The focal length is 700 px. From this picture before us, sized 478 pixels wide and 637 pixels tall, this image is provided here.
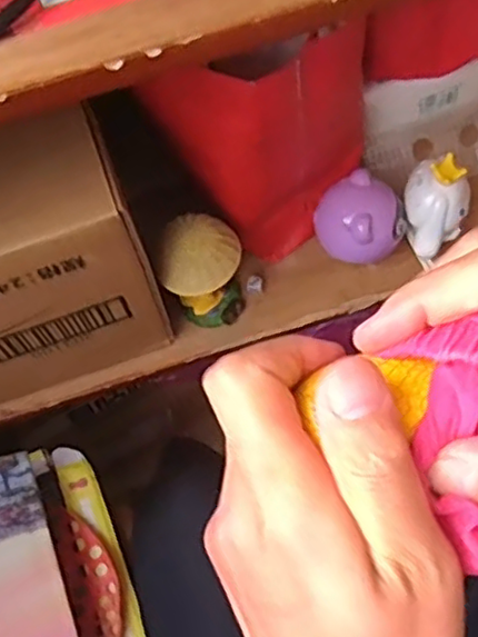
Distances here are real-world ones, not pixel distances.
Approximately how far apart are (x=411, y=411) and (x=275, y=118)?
27.7cm

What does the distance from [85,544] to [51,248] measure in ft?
0.836

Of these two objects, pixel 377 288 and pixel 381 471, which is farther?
pixel 377 288

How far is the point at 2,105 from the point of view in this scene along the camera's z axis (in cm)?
30.8

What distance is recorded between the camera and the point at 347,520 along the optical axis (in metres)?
0.197

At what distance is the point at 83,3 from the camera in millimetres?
321

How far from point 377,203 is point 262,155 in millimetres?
126

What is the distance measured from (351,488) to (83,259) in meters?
0.286

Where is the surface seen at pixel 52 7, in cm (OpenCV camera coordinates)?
(-8.0, -13.5, 32.2)

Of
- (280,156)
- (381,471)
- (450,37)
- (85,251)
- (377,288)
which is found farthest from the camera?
(377,288)

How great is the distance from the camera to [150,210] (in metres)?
0.704

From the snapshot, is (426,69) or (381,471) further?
(426,69)

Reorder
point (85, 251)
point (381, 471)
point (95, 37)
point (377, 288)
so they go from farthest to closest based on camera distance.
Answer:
point (377, 288), point (85, 251), point (95, 37), point (381, 471)

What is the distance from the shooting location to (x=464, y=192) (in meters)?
0.558

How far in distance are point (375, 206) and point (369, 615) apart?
406mm

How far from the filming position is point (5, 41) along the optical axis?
1.037ft

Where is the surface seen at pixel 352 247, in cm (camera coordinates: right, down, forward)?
(9.2, -5.6, 56.1)

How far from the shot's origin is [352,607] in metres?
0.191

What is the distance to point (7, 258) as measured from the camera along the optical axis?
417 mm

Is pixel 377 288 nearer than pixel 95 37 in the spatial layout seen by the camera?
No

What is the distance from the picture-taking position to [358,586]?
0.191 metres

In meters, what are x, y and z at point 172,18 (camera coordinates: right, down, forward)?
(-0.028, -0.129, 0.314)

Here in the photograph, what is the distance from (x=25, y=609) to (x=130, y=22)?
0.384 meters
